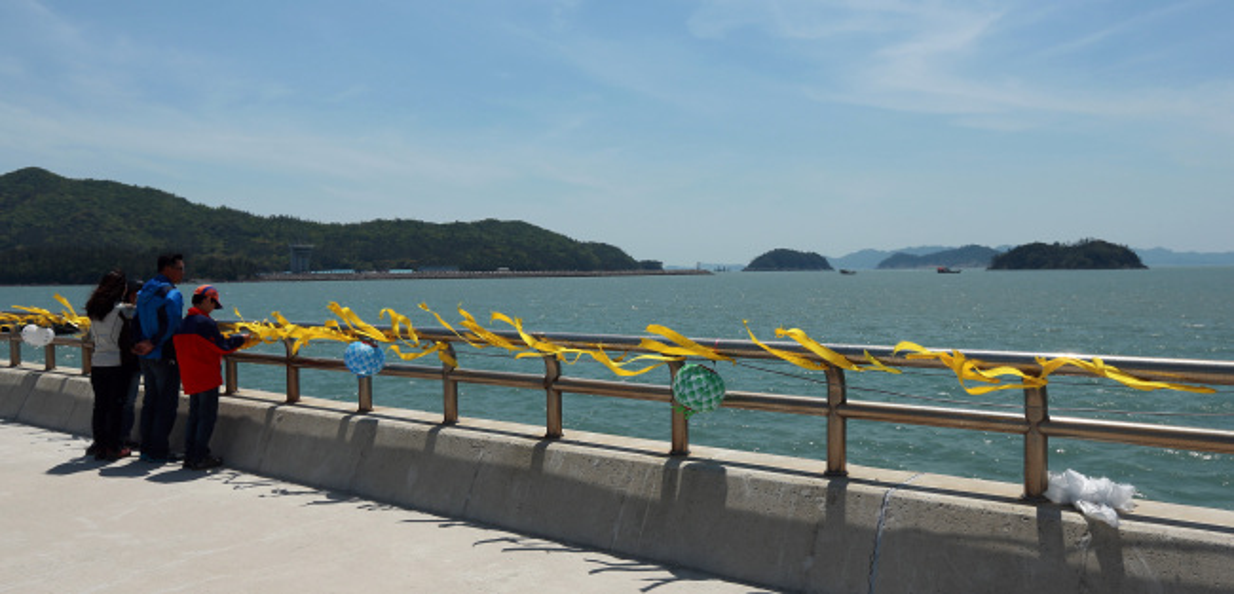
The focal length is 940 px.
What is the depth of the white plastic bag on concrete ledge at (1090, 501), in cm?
420.7
